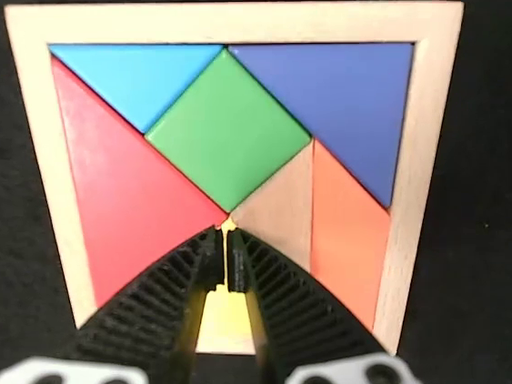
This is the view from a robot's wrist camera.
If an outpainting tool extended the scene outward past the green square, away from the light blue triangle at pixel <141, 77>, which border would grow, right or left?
Right.
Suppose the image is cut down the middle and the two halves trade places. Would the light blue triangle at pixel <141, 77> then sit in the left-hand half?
No.
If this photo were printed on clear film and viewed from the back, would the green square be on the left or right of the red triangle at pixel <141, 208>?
Left.
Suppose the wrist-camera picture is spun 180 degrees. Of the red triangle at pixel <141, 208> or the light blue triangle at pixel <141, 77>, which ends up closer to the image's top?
The red triangle.
